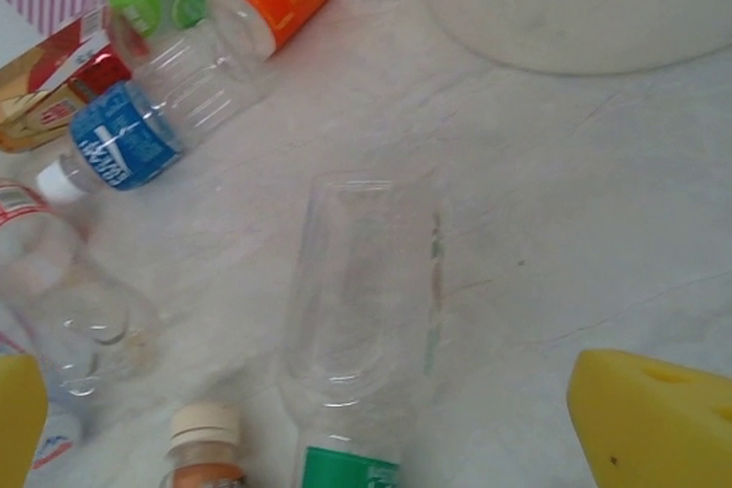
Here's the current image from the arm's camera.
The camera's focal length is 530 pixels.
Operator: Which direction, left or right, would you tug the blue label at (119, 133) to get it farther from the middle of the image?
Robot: left
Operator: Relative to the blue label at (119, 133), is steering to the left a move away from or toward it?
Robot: toward
